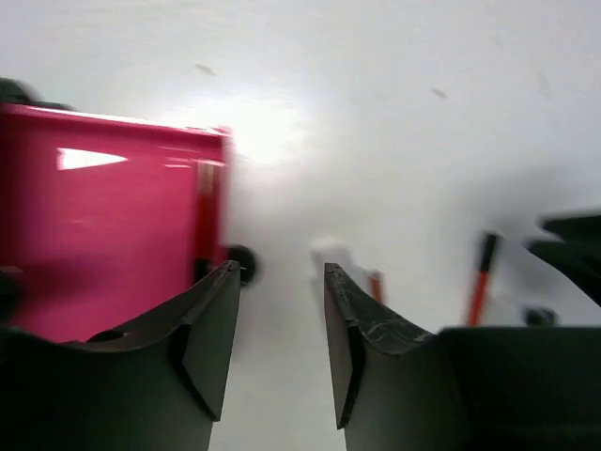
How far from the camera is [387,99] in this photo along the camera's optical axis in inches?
12.74

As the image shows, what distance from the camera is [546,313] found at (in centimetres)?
35.1

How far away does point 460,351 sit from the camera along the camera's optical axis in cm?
3.3

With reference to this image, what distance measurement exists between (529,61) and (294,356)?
0.353 m

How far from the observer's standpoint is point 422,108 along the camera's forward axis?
1.084ft

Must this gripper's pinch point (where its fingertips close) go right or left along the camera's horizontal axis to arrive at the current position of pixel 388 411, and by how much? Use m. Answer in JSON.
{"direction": "right", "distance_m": 0.020}

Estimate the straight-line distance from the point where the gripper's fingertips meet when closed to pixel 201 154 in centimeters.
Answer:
12.1

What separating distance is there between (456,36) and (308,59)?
0.459 feet

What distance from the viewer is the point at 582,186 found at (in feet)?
1.213

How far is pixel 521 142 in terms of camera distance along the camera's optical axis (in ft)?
1.155

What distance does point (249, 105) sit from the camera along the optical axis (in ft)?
0.996

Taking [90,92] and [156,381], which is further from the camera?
[90,92]

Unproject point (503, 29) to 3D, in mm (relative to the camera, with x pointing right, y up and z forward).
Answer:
(194, 184, 336)

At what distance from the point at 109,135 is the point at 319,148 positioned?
0.545ft

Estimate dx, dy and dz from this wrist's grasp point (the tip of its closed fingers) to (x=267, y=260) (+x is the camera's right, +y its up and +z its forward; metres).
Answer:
(-0.017, -0.011, 0.171)

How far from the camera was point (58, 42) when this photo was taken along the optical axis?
27.4 centimetres

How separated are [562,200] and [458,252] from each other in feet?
0.406

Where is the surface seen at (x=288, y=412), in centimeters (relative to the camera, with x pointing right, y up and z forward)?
(-0.4, -17.0, 34.0)

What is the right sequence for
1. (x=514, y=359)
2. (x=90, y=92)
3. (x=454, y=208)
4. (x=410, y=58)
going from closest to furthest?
(x=514, y=359), (x=90, y=92), (x=410, y=58), (x=454, y=208)

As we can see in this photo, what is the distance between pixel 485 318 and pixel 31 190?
39.3 centimetres

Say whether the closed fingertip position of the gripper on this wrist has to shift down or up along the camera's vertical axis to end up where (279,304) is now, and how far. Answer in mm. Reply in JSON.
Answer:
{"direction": "down", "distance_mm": 50}

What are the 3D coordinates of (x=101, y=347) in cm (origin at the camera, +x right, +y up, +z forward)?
(-3.3, -2.0, 6.3)

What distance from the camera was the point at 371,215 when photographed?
0.333 meters

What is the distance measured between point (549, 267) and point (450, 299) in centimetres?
11.5

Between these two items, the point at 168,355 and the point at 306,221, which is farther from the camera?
the point at 306,221

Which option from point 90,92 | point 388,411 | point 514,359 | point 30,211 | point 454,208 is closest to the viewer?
point 514,359

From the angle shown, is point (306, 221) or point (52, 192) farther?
point (306, 221)
